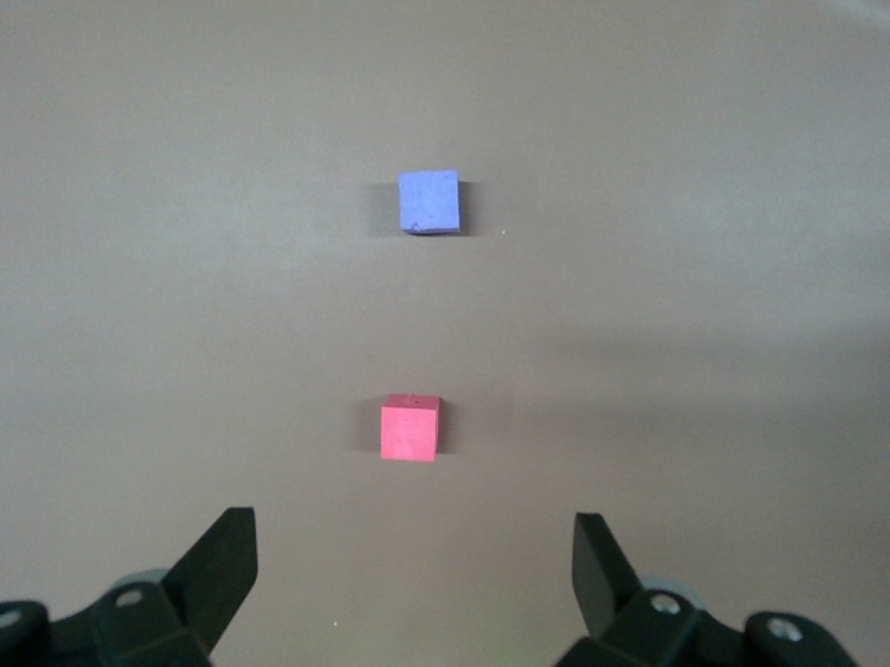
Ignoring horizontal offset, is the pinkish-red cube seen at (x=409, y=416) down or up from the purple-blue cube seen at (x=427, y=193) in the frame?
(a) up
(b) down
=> b
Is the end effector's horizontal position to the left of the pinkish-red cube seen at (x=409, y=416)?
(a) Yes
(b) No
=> b
